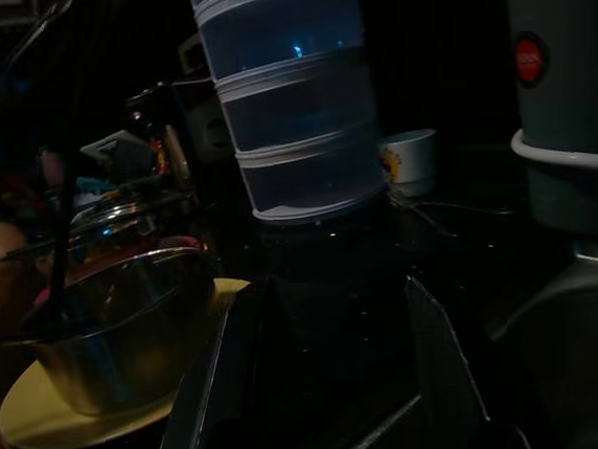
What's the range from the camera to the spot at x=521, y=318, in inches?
13.4 inches.
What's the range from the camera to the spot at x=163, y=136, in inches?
34.7 inches.
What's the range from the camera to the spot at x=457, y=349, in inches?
3.0 inches.
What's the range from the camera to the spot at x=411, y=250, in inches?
17.1 inches.
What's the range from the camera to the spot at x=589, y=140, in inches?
13.1 inches.
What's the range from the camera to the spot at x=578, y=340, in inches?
13.7 inches.
